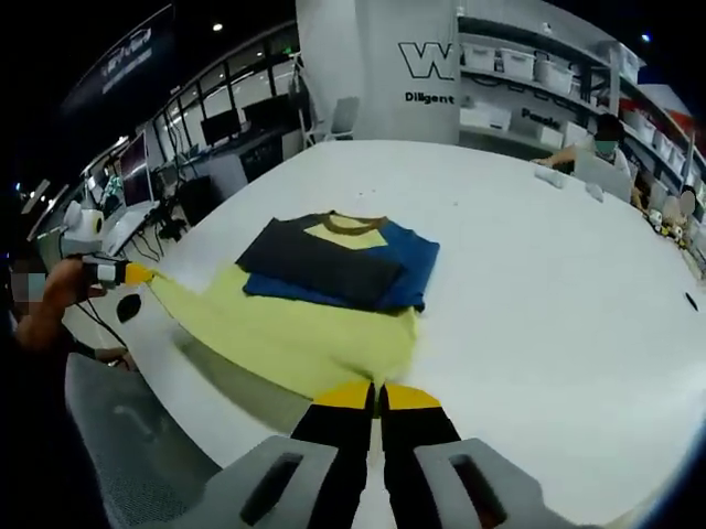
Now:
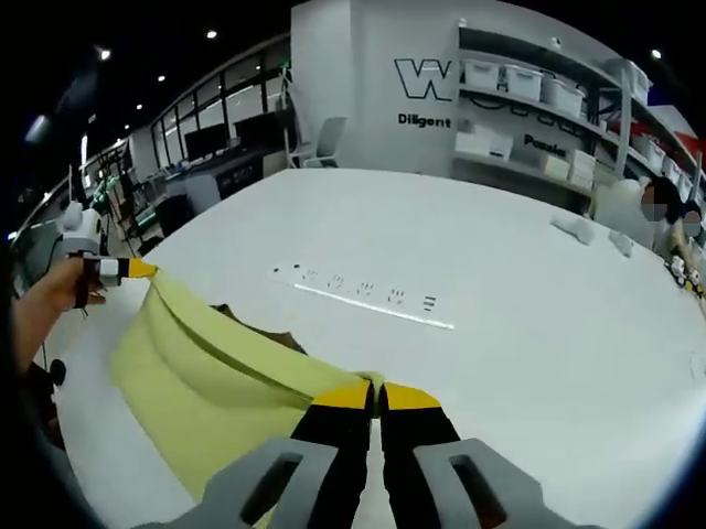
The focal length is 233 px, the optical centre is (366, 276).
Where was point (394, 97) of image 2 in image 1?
[400, 77]
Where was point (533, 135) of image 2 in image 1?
[530, 108]
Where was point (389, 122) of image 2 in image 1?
[397, 100]
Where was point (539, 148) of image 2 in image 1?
[536, 120]
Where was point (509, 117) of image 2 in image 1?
[507, 93]
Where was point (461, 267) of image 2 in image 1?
[471, 191]
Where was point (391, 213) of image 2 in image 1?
[421, 166]
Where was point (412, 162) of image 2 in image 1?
[419, 135]
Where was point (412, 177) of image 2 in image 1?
[429, 145]
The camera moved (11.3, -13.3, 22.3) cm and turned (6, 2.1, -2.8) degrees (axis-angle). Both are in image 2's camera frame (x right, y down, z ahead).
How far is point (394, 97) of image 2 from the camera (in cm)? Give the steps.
Match in image 1: (400, 77)
Lens distortion: too large to triangulate
Depth by eye ≈ 180.5 cm
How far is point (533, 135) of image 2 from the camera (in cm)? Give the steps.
Match in image 1: (530, 108)
Lens distortion: too large to triangulate
Depth by eye ≈ 150.9 cm
